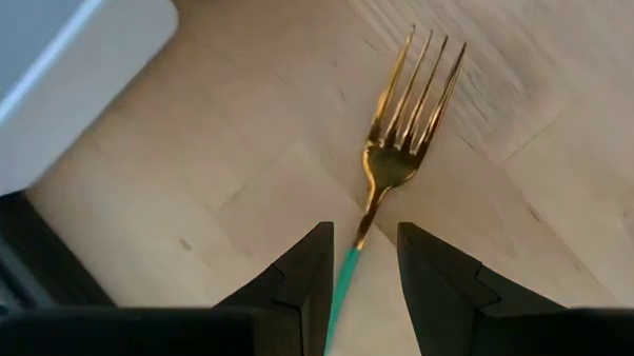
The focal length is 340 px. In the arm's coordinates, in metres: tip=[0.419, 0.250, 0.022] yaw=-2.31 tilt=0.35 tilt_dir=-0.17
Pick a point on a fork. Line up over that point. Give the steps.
Fork: pixel (392, 166)
Where the gripper would land: (375, 227)
Offset right in the picture ≈ 0.006 m
Offset up in the picture ≈ 0.022 m
Picture right, in the arm's axes = (cos(yaw), sin(yaw)) = (cos(-2.31), sin(-2.31)) = (-0.674, -0.739)
Picture up, in the arm's axes = (-sin(yaw), cos(yaw)) = (0.739, -0.674)
Move = offset right · picture right + offset up · picture up = 0.006 · (-0.674, -0.739) + 0.022 · (0.739, -0.674) = (0.012, -0.019) m
Goal = tip + move = (0.419, 0.250) + (0.012, -0.019) = (0.431, 0.231) m
Length of the move = √(0.012² + (-0.019)²) = 0.022 m
Lined up to begin with (within 0.02 m)? 0.022 ≥ 0.02, so no
